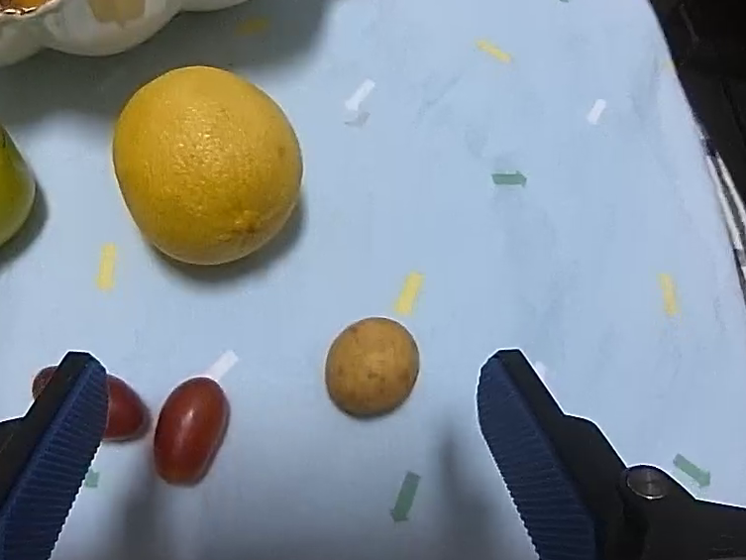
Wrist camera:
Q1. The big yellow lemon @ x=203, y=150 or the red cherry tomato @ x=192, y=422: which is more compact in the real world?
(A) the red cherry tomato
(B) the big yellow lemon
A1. A

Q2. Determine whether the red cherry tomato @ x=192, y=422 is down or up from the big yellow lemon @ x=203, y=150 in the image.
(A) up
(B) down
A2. B

